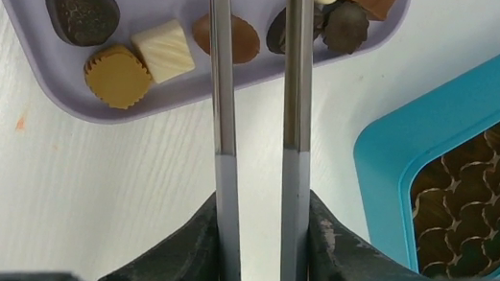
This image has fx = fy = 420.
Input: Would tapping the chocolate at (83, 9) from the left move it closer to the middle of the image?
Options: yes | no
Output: yes
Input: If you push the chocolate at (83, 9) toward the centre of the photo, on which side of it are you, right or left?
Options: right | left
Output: left
